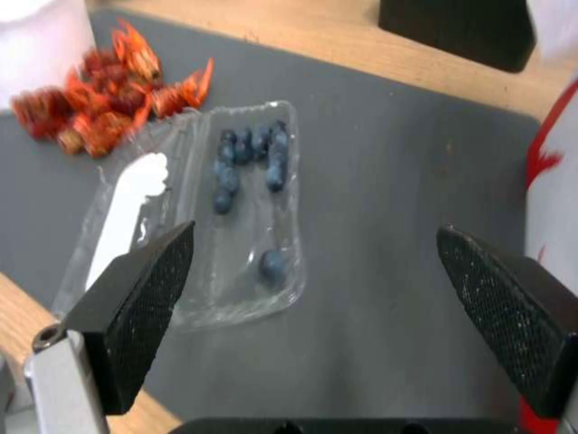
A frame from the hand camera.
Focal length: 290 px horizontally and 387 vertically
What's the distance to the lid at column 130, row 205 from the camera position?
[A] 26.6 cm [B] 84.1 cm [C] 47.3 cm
[A]
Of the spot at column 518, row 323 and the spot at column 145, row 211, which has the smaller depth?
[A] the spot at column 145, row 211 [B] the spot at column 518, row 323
[B]
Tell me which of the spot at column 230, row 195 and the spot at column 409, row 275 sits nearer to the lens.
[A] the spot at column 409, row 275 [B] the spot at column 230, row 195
[A]
